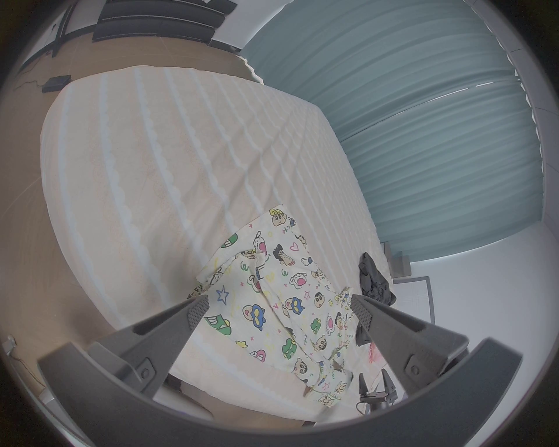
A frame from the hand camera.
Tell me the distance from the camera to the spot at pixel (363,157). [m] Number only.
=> 1.28
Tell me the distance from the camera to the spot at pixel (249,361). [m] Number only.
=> 0.21
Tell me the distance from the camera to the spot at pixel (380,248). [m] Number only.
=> 1.24
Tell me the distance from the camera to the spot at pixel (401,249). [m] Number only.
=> 1.58
